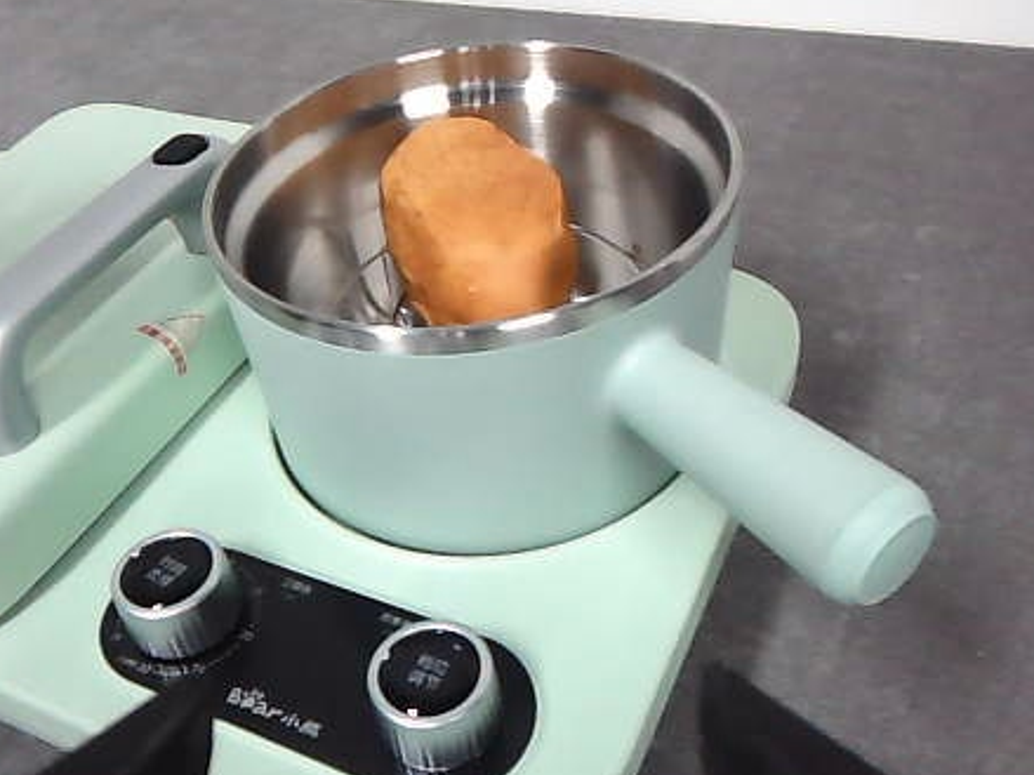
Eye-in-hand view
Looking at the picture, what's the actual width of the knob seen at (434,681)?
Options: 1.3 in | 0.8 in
1.3 in
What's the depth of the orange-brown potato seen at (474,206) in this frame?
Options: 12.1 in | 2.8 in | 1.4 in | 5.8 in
12.1 in
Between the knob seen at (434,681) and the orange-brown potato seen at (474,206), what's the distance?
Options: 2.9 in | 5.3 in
5.3 in
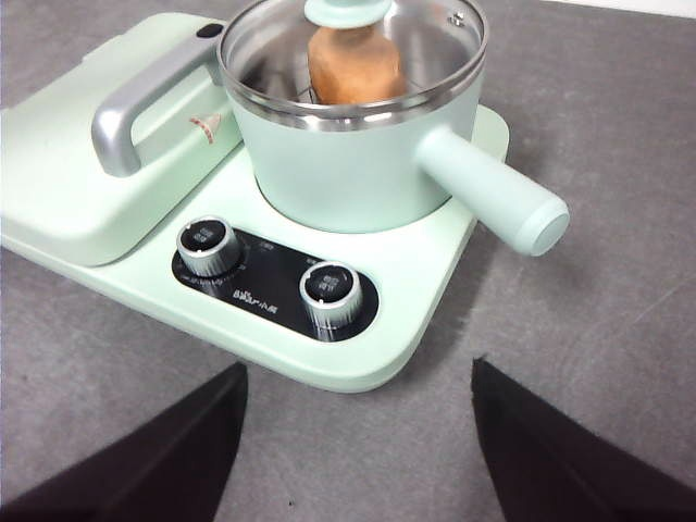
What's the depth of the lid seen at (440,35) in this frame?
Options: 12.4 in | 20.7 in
12.4 in
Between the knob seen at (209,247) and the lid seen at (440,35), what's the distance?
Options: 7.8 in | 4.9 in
7.8 in
